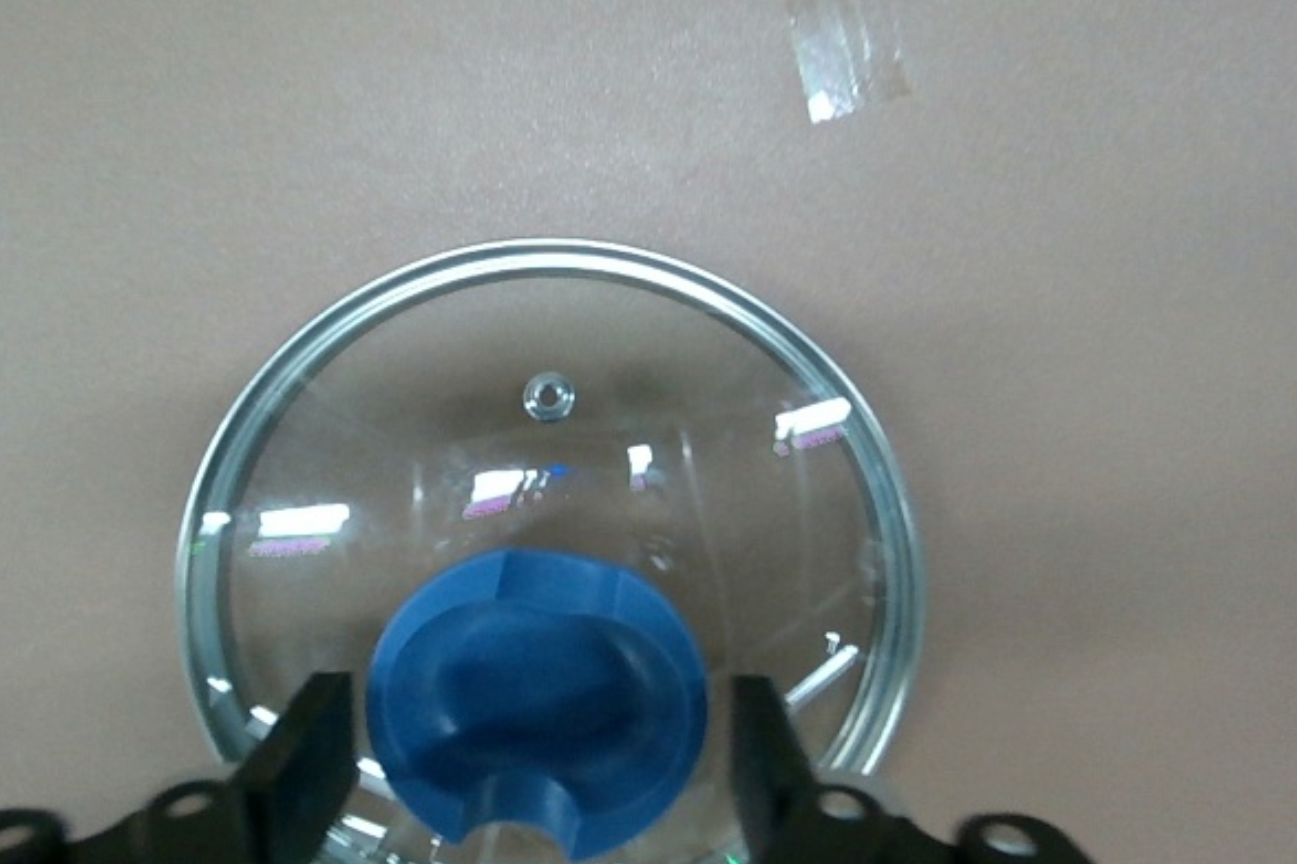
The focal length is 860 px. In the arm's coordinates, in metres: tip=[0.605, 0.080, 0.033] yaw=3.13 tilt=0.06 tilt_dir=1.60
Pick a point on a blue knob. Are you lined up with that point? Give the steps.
Blue knob: pixel (540, 697)
Spot straight below the gripper: (543, 708)
Offset right in the image ≈ 0.000 m
Offset up in the image ≈ 0.002 m
Image right, in the arm's axes = (cos(yaw), sin(yaw)) = (cos(3.13), sin(3.13)) = (-1.000, 0.012)
Image up, in the arm's axes = (-sin(yaw), cos(yaw)) = (-0.012, -1.000)
Move = offset right × image right + offset up × image up = 0.000 × (-1.000, 0.012) + 0.002 × (-0.012, -1.000) = (0.000, -0.002) m
Goal = tip + move = (0.605, 0.080) + (0.000, -0.002) = (0.605, 0.078) m
Distance to move = √(0.000² + (-0.002)²) = 0.002 m
Lined up (within 0.02 m)? 0.002 < 0.02, so yes
